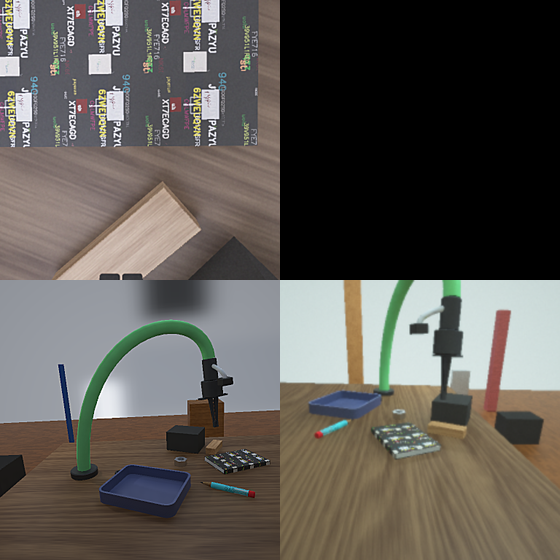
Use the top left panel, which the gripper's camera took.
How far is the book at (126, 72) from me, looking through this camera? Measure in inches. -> Roughly 10in.
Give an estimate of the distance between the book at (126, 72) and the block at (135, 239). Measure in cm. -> Roughly 11cm.
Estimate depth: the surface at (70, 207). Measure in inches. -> Roughly 10in.
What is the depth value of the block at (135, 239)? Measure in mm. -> Roughly 238mm.
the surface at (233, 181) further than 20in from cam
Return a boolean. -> False
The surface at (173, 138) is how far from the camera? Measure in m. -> Roughly 0.24m.
